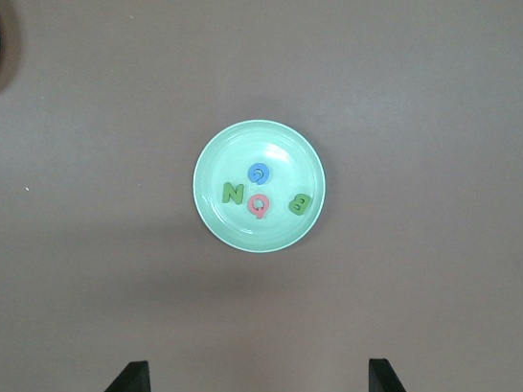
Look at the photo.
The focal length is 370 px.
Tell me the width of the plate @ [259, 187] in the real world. About 197 mm, judging by the image.
